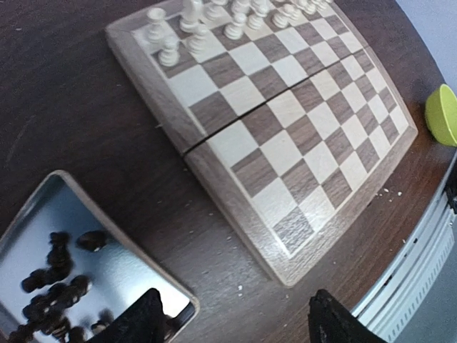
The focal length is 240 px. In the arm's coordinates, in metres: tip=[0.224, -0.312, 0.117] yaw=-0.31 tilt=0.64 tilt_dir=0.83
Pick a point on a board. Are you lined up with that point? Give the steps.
Board: pixel (300, 136)
Where the gripper would land if lowered straight down: (199, 259)
Offset right in the picture ≈ 0.083 m
Offset up in the picture ≈ 0.107 m
Picture right, in the arm's axes = (cos(yaw), sin(yaw)) = (cos(-0.31), sin(-0.31)) = (0.952, -0.305)
Picture up, in the arm's axes = (-sin(yaw), cos(yaw)) = (0.305, 0.952)
Move = offset right × picture right + offset up × picture up = 0.083 × (0.952, -0.305) + 0.107 × (0.305, 0.952) = (0.112, 0.077) m
New position = tip + move = (0.224, -0.312) + (0.112, 0.077) = (0.336, -0.235) m
Length of the move = √(0.112² + 0.077²) = 0.136 m
Lined up (within 0.02 m)? 0.136 ≥ 0.02, so no
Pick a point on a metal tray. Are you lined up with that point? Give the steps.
Metal tray: pixel (121, 246)
Where the gripper would land if lowered straight down: (199, 259)
Offset right in the picture ≈ -0.066 m
Offset up in the picture ≈ 0.010 m
Picture right, in the arm's axes = (cos(yaw), sin(yaw)) = (cos(-0.31), sin(-0.31)) = (0.952, -0.305)
Picture up, in the arm's axes = (-sin(yaw), cos(yaw)) = (0.305, 0.952)
Move = offset right × picture right + offset up × picture up = -0.066 × (0.952, -0.305) + 0.010 × (0.305, 0.952) = (-0.060, 0.030) m
New position = tip + move = (0.224, -0.312) + (-0.060, 0.030) = (0.164, -0.282) m
Length of the move = √((-0.060)² + 0.030²) = 0.067 m
Lined up (within 0.02 m)? 0.067 ≥ 0.02, so no
